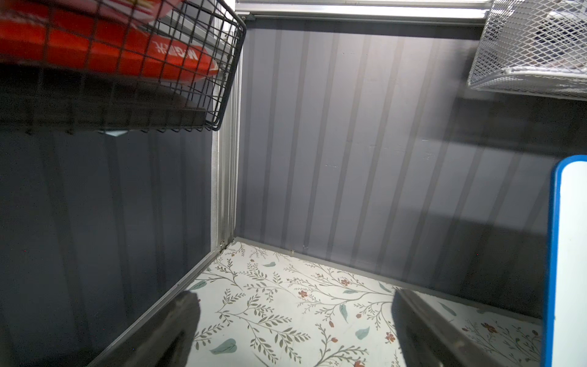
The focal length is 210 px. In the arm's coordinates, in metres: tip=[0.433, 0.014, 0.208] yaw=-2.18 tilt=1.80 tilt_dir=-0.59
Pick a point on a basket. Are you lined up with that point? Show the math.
Basket: pixel (530, 57)
Going straight down, the gripper lands: below the picture
Offset right in the picture ~ 0.259 m
Offset up in the picture ~ 0.178 m
Picture right, in the arm's axes = (cos(yaw), sin(yaw)) = (cos(-2.18), sin(-2.18)) = (-0.572, -0.820)
Picture up, in the arm's axes = (-sin(yaw), cos(yaw)) = (0.820, -0.572)
Move = offset right * picture right + offset up * picture up = 0.259 * (-0.572, -0.820) + 0.178 * (0.820, -0.572) = (-0.002, -0.314) m
Goal = tip + move = (0.433, 0.014) + (-0.002, -0.314) = (0.431, -0.300) m
Length of the move = sqrt((-0.002)**2 + (-0.314)**2) = 0.314 m
Lined up (within 0.02 m)? 0.314 >= 0.02, so no
